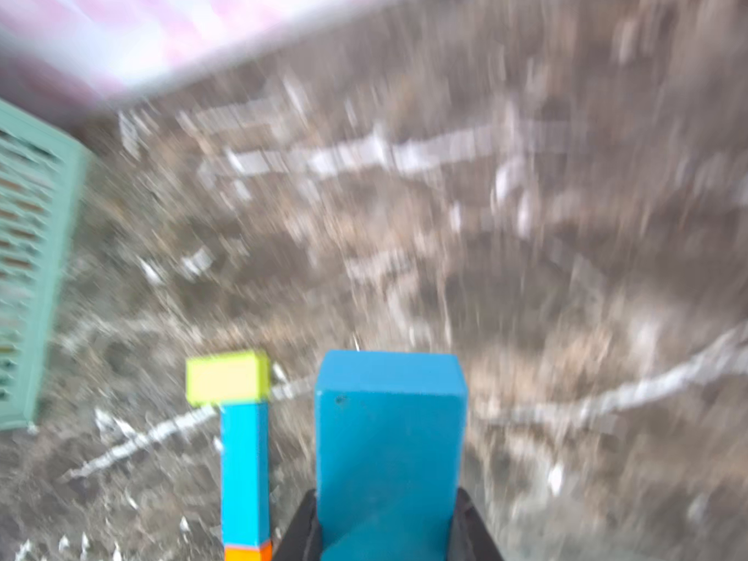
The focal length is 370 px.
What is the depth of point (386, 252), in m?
0.266
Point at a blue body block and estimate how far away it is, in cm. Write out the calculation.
Position in the image: (392, 401)
Edges: (317, 490), (456, 490)
Apparent span = 456 - 317 = 139 px
True span ~ 3.0 cm
Distance from the camera = focal length * true span / apparent span = 370 * 3.0 / 139 = 8.0 cm
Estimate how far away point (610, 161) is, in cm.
23.0
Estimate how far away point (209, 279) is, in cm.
31.0
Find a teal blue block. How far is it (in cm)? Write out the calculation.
Position in the image: (245, 419)
Edges: (222, 475), (268, 475)
Apparent span = 268 - 222 = 46 px
True span ~ 3.4 cm
Distance from the camera = focal length * true span / apparent span = 370 * 3.4 / 46 = 27.3 cm
